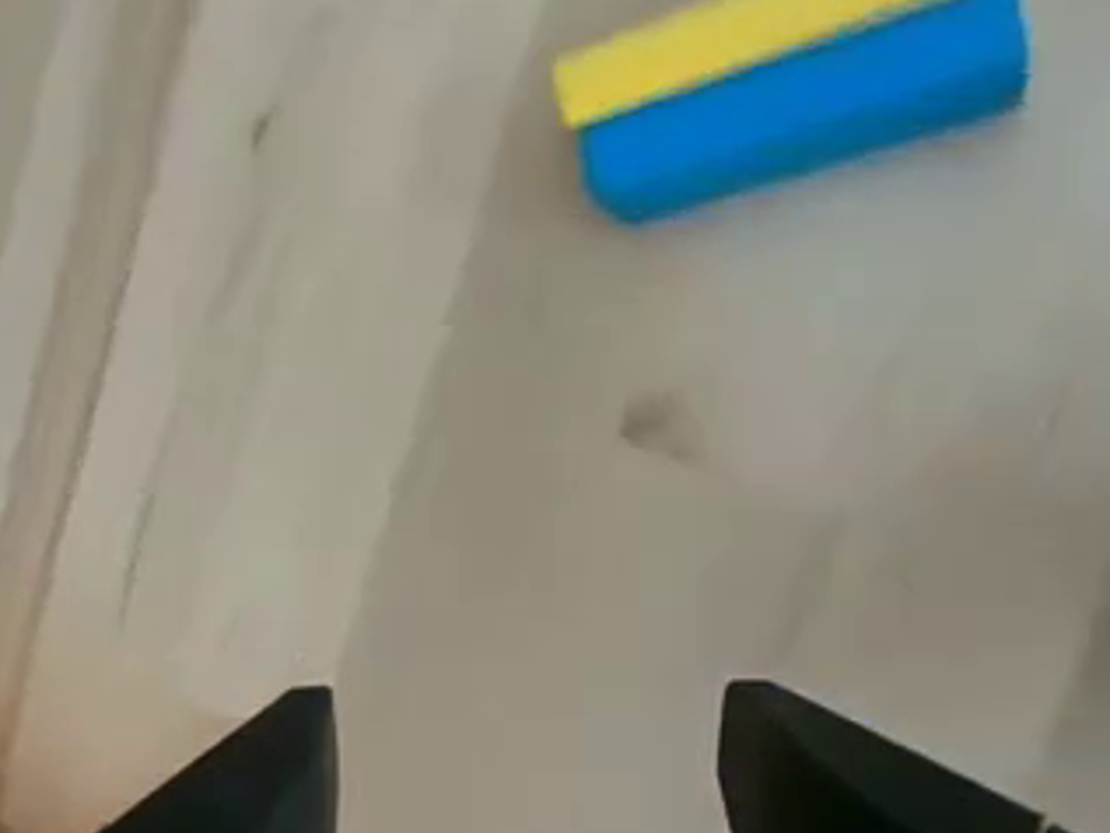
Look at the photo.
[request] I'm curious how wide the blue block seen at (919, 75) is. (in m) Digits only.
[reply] 0.020
